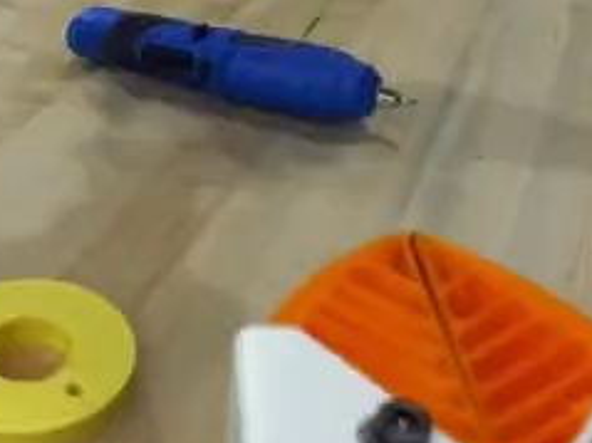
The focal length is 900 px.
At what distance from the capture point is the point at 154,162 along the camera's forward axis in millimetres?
515

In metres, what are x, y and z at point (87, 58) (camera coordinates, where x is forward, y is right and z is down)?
(0.601, -0.142, -0.111)

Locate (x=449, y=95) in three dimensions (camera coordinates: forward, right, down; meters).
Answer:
(0.629, 0.103, -0.086)

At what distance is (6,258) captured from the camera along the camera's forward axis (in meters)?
0.427

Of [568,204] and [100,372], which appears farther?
[568,204]

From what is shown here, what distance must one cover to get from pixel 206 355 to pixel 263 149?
17.8cm

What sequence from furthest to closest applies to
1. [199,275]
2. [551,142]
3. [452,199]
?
[551,142]
[452,199]
[199,275]

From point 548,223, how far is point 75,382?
28.7 centimetres

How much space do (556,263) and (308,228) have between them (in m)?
0.129

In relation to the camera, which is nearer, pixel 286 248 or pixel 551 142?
pixel 286 248

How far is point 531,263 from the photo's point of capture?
0.485 m

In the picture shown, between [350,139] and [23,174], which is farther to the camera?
[350,139]

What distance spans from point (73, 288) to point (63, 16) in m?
0.327

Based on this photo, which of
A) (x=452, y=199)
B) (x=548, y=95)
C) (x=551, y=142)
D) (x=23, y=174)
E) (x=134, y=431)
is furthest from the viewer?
(x=548, y=95)

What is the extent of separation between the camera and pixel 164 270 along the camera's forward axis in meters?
0.438

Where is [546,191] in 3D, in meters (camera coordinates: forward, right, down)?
(0.547, 0.144, -0.017)

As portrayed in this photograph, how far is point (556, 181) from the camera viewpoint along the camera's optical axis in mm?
556

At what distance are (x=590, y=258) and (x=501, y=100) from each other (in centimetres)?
17.3

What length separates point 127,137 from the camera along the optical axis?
533 mm

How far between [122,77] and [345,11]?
0.720 feet

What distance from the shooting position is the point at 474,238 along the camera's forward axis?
0.497 meters

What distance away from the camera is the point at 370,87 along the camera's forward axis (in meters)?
0.551

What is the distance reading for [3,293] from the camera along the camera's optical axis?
0.384 m
